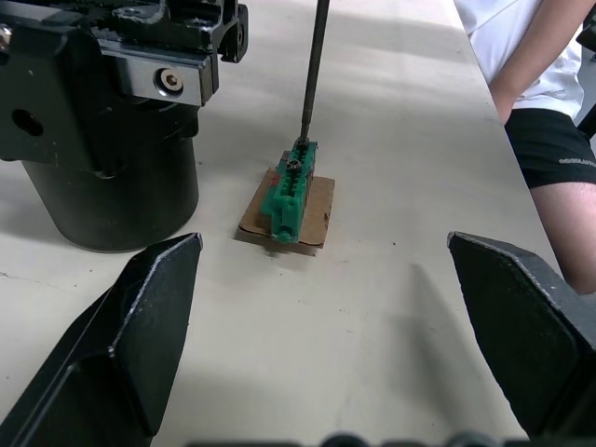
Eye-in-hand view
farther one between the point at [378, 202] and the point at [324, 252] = the point at [378, 202]
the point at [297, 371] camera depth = 4in
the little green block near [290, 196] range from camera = 5in
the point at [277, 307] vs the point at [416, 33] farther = the point at [416, 33]
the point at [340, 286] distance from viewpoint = 5in
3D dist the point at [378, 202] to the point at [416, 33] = 9in
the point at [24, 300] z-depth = 4in
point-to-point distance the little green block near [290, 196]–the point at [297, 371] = 2in
